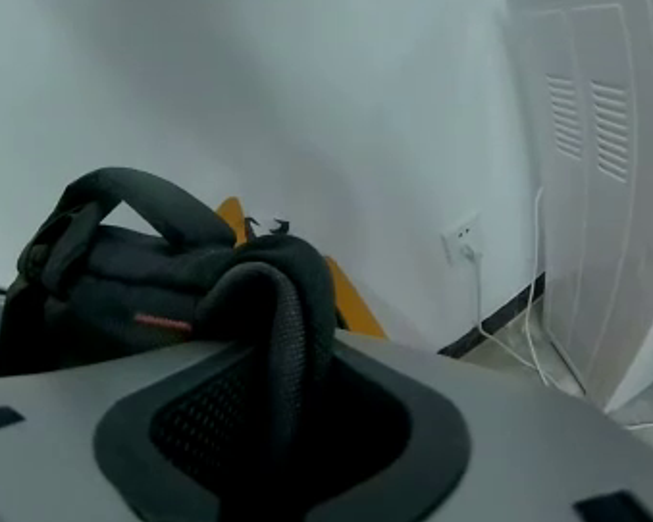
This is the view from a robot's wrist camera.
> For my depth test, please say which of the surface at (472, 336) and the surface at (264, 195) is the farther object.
surface at (472, 336)
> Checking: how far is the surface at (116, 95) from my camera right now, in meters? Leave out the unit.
0.271
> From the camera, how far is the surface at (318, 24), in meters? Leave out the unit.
0.296
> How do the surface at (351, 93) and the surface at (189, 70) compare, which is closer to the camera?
surface at (189, 70)
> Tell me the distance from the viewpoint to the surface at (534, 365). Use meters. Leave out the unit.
0.738
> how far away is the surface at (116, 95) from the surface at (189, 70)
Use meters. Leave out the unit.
0.104
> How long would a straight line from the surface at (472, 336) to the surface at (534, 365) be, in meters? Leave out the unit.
0.213
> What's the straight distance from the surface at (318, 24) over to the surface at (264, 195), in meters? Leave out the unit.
0.250
